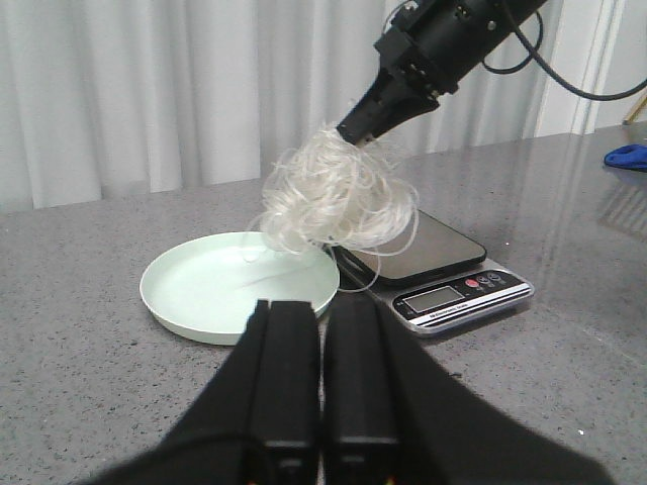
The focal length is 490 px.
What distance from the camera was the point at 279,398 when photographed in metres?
0.079

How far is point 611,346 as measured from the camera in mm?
424

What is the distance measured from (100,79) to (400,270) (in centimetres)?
47.1

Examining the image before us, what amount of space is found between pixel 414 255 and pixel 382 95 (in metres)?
0.179

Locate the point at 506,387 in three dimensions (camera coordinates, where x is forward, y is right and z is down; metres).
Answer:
(0.373, 0.136, 0.125)

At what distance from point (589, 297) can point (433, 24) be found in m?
0.323

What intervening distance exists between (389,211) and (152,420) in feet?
0.755

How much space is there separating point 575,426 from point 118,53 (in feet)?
2.103

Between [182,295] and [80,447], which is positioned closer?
[80,447]

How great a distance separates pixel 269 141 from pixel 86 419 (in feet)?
1.799

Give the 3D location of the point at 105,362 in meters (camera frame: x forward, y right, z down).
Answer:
(0.385, -0.169, 0.110)

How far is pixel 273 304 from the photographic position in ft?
0.357

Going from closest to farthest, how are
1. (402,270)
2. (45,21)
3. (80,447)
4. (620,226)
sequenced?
(80,447), (402,270), (45,21), (620,226)

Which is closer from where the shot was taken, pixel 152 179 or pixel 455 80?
pixel 455 80

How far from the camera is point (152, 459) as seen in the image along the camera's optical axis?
0.063m

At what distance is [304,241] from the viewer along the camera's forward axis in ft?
1.334

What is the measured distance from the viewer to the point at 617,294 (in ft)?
1.645

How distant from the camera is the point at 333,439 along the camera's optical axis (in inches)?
2.97

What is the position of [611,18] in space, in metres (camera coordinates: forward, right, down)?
(1.036, 0.595, -0.418)

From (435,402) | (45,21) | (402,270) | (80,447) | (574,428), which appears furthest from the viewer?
(45,21)

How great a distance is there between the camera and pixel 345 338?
0.322ft

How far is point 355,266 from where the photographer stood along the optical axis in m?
0.473

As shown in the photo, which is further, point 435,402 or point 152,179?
point 152,179
